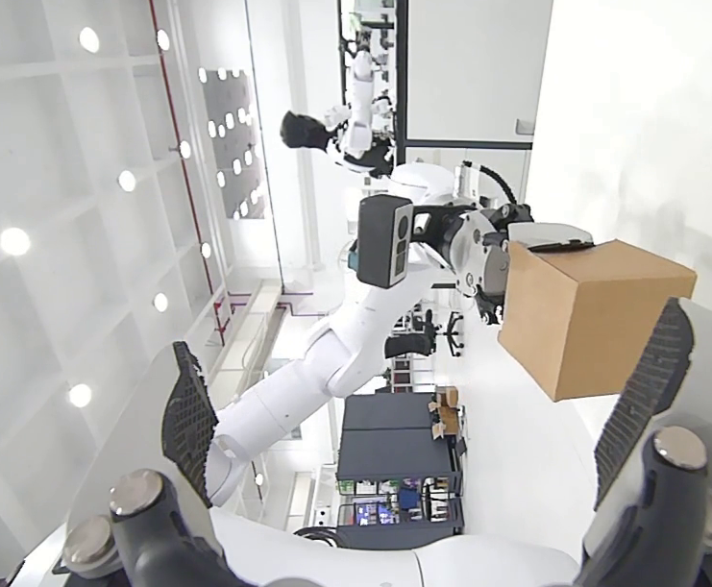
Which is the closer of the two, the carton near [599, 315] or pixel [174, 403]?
pixel [174, 403]
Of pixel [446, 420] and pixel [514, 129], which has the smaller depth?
pixel [514, 129]
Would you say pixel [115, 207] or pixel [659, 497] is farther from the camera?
pixel [115, 207]
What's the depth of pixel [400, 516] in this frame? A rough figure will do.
approx. 475 cm
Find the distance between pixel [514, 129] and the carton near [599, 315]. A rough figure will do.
approx. 78 cm
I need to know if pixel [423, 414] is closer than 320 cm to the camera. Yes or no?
no
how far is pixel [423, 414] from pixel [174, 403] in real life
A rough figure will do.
approx. 526 cm
